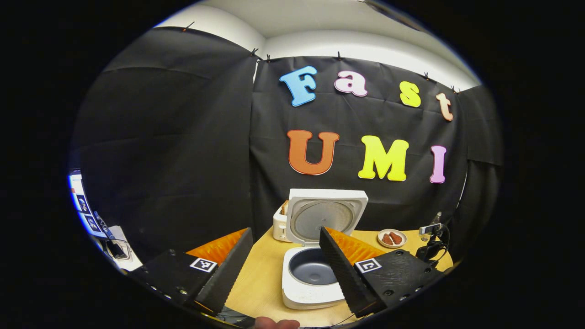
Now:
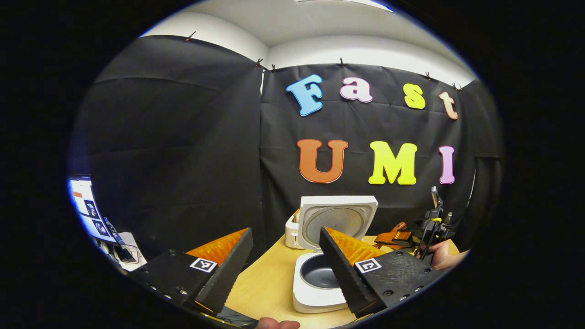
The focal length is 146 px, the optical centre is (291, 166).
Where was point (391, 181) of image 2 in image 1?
[381, 176]
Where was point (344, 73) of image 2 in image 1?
[341, 66]
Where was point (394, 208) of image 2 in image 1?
[382, 204]
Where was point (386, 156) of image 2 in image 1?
[377, 151]
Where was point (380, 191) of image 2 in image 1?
[369, 186]
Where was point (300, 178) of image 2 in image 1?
[288, 169]
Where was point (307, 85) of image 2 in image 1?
[301, 76]
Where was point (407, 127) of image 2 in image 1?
[400, 123]
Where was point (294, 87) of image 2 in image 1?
[287, 77]
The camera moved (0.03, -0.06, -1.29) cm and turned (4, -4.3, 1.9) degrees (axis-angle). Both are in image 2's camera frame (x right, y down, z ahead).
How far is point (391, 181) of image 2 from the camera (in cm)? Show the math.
In image 1: (381, 176)
Lens distortion: too large to triangulate
Depth by eye ≈ 74.9 cm
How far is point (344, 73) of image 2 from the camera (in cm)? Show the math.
In image 1: (341, 66)
Lens distortion: too large to triangulate
Depth by eye ≈ 80.4 cm
